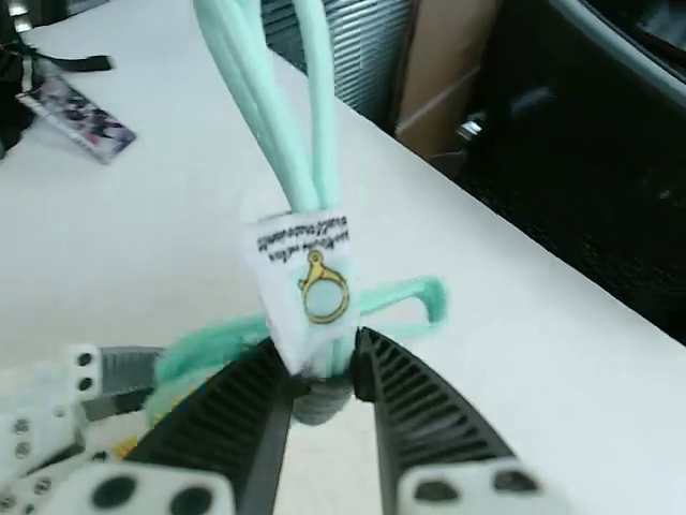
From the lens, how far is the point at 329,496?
1.153ft

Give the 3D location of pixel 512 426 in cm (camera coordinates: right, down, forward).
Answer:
(13.3, 14.1, 40.5)

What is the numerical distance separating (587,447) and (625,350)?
0.375 feet

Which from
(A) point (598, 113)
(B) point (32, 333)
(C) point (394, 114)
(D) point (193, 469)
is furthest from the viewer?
(C) point (394, 114)

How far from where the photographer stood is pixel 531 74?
0.562 metres

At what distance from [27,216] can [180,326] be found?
18.6cm

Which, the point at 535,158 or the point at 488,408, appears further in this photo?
the point at 535,158

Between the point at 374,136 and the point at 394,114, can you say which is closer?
the point at 374,136

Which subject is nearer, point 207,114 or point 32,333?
point 32,333

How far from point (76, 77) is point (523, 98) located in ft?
1.754

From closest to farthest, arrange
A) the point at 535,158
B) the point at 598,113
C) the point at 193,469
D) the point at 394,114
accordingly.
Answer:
1. the point at 193,469
2. the point at 598,113
3. the point at 535,158
4. the point at 394,114

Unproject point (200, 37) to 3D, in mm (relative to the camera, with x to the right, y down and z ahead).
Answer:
(-201, -291, 640)

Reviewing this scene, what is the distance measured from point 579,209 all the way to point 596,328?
0.227 meters

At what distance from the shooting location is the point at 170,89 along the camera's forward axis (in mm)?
576

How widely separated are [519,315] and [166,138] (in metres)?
0.414

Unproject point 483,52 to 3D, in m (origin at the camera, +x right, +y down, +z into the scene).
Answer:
(0.384, -0.606, 1.429)

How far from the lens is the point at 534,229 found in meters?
0.709

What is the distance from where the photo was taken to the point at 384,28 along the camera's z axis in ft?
3.692

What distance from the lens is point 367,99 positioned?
126.1 centimetres

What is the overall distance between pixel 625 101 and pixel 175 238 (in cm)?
45.0

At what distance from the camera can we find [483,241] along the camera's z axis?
0.516m

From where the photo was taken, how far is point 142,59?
0.598m

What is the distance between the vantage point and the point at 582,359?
453mm
